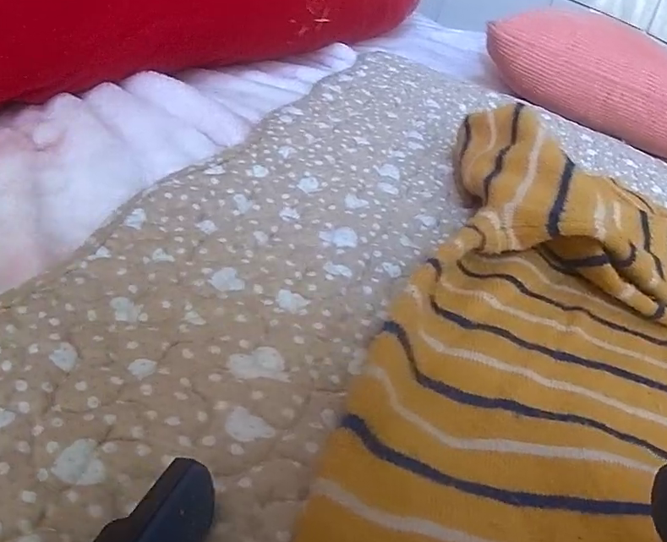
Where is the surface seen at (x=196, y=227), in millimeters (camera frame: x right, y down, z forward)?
(-59, -19, 216)

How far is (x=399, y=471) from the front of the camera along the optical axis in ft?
0.415

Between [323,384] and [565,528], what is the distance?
84 mm

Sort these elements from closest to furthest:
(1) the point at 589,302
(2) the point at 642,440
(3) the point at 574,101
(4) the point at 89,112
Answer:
(2) the point at 642,440 < (1) the point at 589,302 < (4) the point at 89,112 < (3) the point at 574,101

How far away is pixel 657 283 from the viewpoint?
0.223m

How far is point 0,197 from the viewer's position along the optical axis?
0.723 ft

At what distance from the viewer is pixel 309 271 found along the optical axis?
8.28 inches

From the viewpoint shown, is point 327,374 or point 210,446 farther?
point 327,374

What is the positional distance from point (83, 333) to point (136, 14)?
0.265m

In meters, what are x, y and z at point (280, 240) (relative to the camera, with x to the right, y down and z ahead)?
(-0.024, -0.013, 0.228)

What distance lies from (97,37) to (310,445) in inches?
12.33

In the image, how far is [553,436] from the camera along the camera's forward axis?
0.486 ft

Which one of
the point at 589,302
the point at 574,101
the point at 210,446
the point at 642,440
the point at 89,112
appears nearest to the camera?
the point at 210,446

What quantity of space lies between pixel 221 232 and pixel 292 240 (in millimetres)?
31

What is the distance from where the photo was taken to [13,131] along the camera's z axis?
0.287 meters

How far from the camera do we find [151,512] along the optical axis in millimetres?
84

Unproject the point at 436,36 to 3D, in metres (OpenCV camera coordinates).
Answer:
(0.204, -0.512, 1.031)

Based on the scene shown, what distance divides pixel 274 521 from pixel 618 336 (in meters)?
0.175

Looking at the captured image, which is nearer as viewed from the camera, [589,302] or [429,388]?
[429,388]

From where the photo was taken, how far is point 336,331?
0.182m

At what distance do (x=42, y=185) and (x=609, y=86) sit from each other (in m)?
0.607

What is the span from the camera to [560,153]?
0.883 ft
